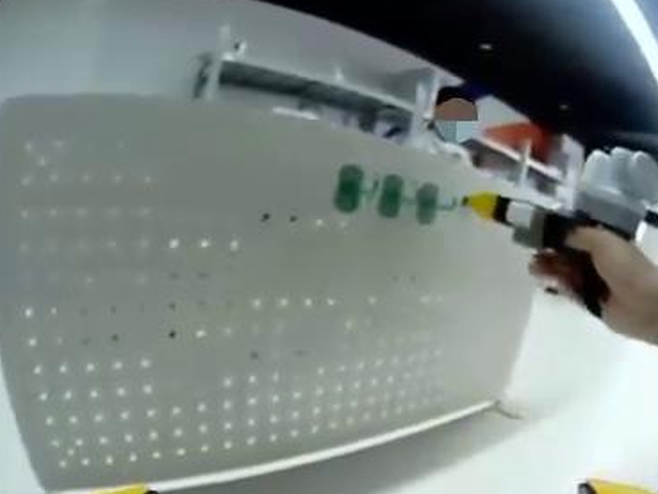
In the comparison between the surface at 222,468 and the surface at 489,129, the closer to the camera is the surface at 222,468.
The z-distance from the camera to the surface at 539,129 is 4.18 meters.
Looking through the camera, the surface at 214,386 is about 0.33 meters away.
